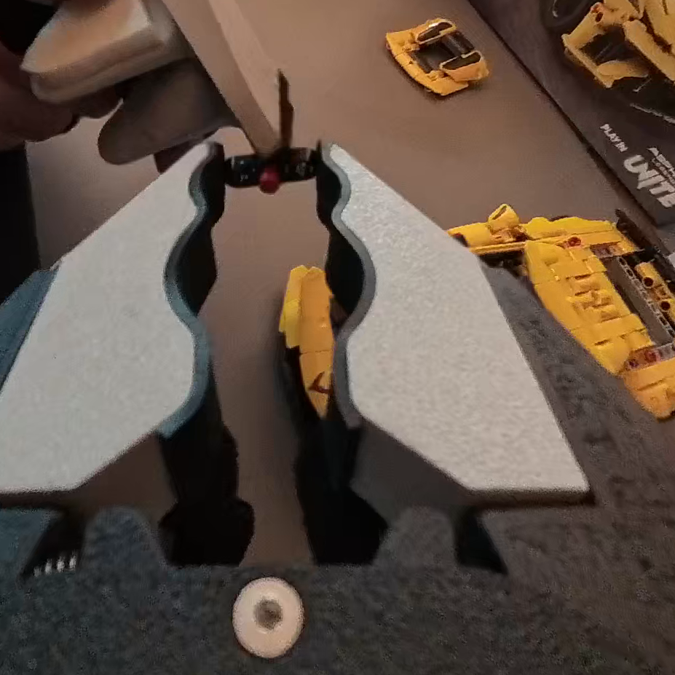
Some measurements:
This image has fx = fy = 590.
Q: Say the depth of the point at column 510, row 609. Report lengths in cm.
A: ~5.8 centimetres
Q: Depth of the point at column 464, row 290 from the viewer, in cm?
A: ~9.3 centimetres
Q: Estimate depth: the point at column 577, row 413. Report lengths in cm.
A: ~7.8 centimetres
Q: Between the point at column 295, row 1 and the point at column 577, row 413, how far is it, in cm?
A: ~43.1 centimetres
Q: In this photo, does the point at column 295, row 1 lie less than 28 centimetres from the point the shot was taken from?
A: Nope
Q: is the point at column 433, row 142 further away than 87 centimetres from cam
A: Nope
